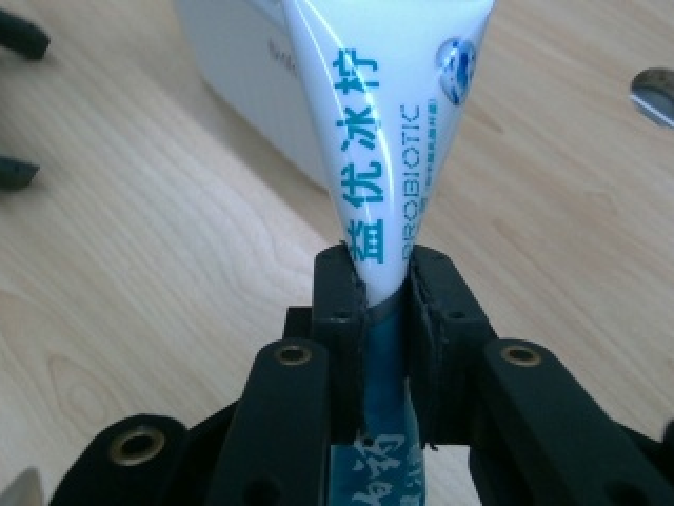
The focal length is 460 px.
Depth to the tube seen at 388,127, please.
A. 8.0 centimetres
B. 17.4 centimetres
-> A.
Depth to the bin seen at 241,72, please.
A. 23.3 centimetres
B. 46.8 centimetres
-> A.
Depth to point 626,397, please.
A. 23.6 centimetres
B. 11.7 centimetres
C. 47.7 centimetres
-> A.
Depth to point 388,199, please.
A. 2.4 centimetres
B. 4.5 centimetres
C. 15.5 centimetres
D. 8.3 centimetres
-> D.
